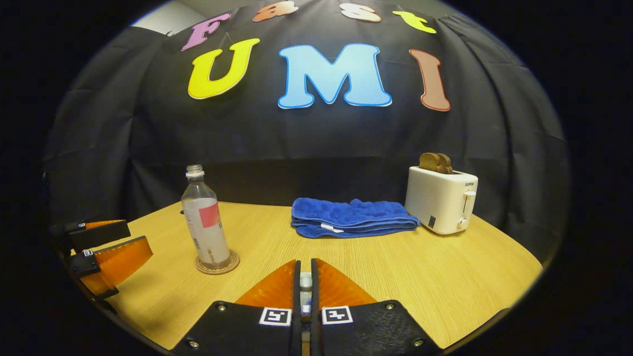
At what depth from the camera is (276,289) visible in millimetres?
85

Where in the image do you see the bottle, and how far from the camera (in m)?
(205, 223), 0.221 m

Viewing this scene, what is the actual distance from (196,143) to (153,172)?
0.308 m

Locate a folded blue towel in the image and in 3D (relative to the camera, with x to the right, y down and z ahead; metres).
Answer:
[349,219], at (0.089, 0.123, 0.451)

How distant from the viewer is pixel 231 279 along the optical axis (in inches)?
8.60

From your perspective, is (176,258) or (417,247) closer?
(176,258)

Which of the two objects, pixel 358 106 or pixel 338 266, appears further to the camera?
pixel 358 106

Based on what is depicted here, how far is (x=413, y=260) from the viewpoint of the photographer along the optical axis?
272mm

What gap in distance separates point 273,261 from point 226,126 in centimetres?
53.8

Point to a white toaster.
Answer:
(441, 199)

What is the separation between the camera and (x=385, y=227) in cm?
40.9

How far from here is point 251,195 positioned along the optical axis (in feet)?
2.049

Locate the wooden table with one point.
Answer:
[391,267]

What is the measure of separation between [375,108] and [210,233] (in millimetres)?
597

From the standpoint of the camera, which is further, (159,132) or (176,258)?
(159,132)

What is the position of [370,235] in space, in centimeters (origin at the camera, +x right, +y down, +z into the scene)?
(13.3, 15.8, 39.6)

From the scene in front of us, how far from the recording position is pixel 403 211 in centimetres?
47.6

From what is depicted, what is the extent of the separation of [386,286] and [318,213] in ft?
0.970

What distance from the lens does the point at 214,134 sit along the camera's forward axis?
0.571 m

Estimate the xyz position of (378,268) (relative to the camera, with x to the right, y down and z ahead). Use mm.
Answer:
(115, 180, 263)

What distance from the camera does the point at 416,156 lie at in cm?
55.1
